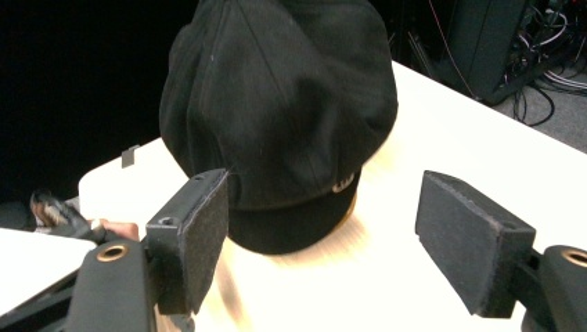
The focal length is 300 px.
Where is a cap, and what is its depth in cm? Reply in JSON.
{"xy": [277, 104], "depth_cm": 19.5}
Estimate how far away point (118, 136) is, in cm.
115.2
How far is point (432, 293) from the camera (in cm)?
28.9
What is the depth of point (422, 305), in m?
0.285
